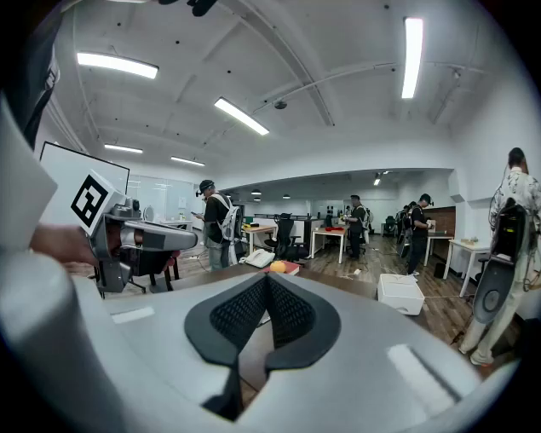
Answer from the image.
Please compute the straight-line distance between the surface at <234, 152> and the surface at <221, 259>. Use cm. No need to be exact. 437 centimetres
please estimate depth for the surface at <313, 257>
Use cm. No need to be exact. 321 centimetres
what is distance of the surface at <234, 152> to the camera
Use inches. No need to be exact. 182 inches
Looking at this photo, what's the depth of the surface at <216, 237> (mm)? 1525 millimetres
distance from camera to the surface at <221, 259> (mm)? 1610 millimetres
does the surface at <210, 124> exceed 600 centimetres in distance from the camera No
